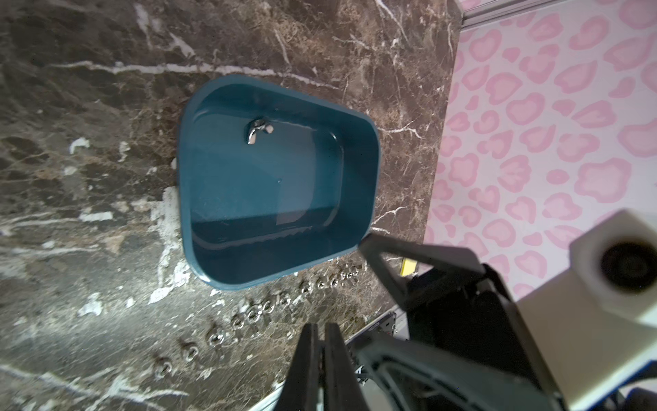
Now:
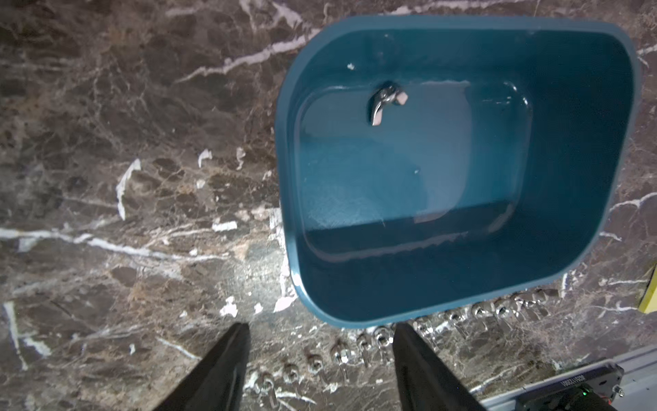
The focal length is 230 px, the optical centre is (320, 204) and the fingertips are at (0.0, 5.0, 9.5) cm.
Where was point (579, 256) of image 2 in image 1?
[363, 236]
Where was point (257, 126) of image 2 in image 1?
[146, 126]
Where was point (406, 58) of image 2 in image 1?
[273, 104]
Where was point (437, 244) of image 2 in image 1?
[292, 234]
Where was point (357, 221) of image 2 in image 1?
[234, 216]
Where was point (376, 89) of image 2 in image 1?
[251, 119]
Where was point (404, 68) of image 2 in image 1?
[271, 110]
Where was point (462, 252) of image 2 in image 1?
[308, 239]
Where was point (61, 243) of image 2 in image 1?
out of view
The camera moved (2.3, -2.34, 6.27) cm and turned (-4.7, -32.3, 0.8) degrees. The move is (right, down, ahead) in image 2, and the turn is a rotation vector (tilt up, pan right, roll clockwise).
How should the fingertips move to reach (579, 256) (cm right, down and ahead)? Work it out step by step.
Match in image 1: (363, 236)
Lens distortion: small
With the camera's turn undone = (363, 236) rotated by (4.7, 32.3, -0.8) degrees = (533, 222)
Shift in x = 533 - 579 = -46 px
Pixels from centre = 533 - 320 = 213 px
Depth = (focal length · move right - pixels from centre · move ahead) / shift = (230 · 2.3 - 213 · 6.27) / (-46) = (529 - 1335.51) / (-46) = -806.51 / (-46) = 17.5 cm
Right of the camera ≈ 19.8 cm
Down from the camera ≈ 3.7 cm
From the fingertips = (right, down, depth) - fingertips = (19.8, 3.7, 17.5) - (0.0, 5.0, 9.5) = (19.8, -1.3, 8.0) cm
Between the fingers? no
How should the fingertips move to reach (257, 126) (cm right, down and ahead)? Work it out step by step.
Match in image 1: (146, 126)
Lens distortion: small
With the camera's turn undone = (146, 126) rotated by (4.7, 32.3, -0.8) degrees = (298, 124)
Shift in x = 298 - 257 = 41 px
Pixels from centre = 298 - 320 = -22 px
Depth = (focal length · move right - pixels from centre · move ahead) / shift = (230 · 2.3 - (-22) · 6.27) / 41 = (529 - (-137.94)) / 41 = 666.94 / 41 = 16.3 cm
Right of the camera ≈ -4.5 cm
Down from the camera ≈ -5.2 cm
From the fingertips = (right, down, depth) - fingertips = (-4.5, -5.2, 16.3) - (0.0, 5.0, 9.5) = (-4.5, -10.2, 6.8) cm
Between the fingers? no
